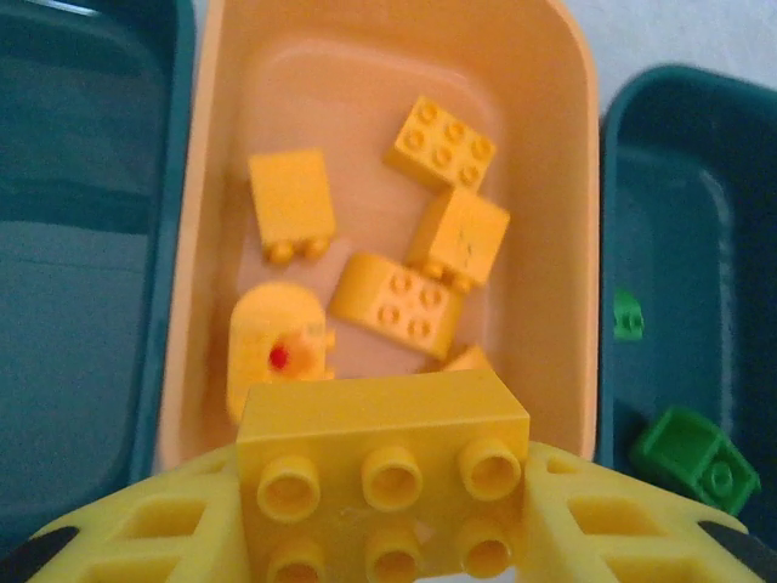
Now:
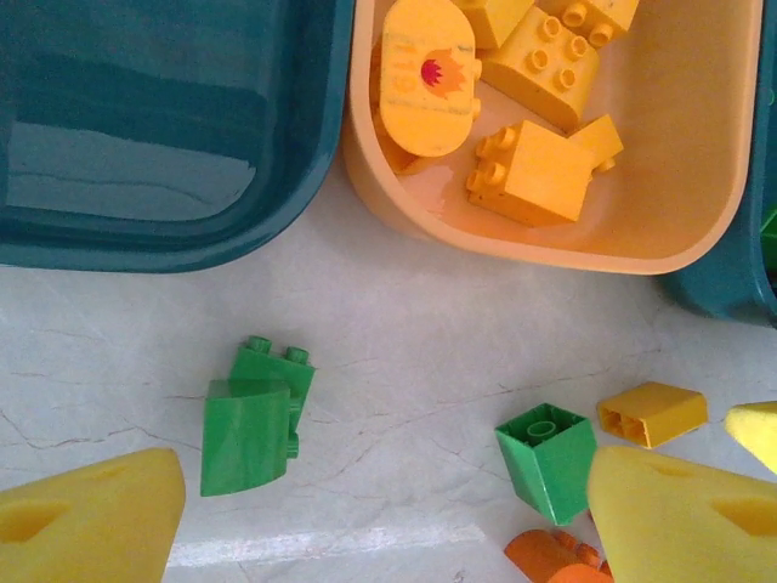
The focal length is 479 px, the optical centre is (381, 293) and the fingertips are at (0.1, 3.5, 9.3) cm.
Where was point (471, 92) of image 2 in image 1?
[323, 365]
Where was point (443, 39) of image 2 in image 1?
[292, 322]
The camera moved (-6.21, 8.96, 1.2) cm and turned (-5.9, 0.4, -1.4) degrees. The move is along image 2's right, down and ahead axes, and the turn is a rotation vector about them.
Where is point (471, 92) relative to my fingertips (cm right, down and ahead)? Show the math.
Match in image 1: (323, 365)
Lens distortion: small
Corrected for the turn = (323, 365) rotated by (5.9, -0.4, 1.4) degrees = (319, 314)
Shift in y = 314 - 92 = 222 px
Pixels from centre = 314 - 293 = 21 px
Depth = (focal length * move down - pixels from centre * move ahead) / shift = (479 * 8.96 - 21 * 1.2) / 222 = (4291.84 - 25.2) / 222 = 4266.64 / 222 = 19.2 cm
Right of the camera = (x - centre x) * depth / focal length = (471 - 381) * 19.2 / 479 = 3.6 cm
Down from the camera = (y - centre y) * depth / focal length = (92 - 293) * 19.2 / 479 = -8.1 cm
Offset = (right, down, depth) - fingertips = (3.6, -8.1, 19.2) - (0.1, 3.5, 9.3) = (3.5, -11.6, 9.9) cm
Between the fingers? no
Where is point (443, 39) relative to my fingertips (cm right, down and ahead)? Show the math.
Match in image 1: (292, 322)
Lens distortion: small
Corrected for the turn = (292, 322) rotated by (5.9, -0.4, 1.4) degrees = (289, 270)
Shift in y = 270 - 39 = 231 px
Pixels from centre = 270 - 293 = -23 px
Depth = (focal length * move down - pixels from centre * move ahead) / shift = (479 * 8.96 - (-23) * 1.2) / 231 = (4291.84 - (-27.6)) / 231 = 4319.44 / 231 = 18.7 cm
Right of the camera = (x - centre x) * depth / focal length = (443 - 381) * 18.7 / 479 = 2.4 cm
Down from the camera = (y - centre y) * depth / focal length = (39 - 293) * 18.7 / 479 = -9.9 cm
Offset = (right, down, depth) - fingertips = (2.4, -9.9, 18.7) - (0.1, 3.5, 9.3) = (2.3, -13.4, 9.4) cm
Between the fingers? no
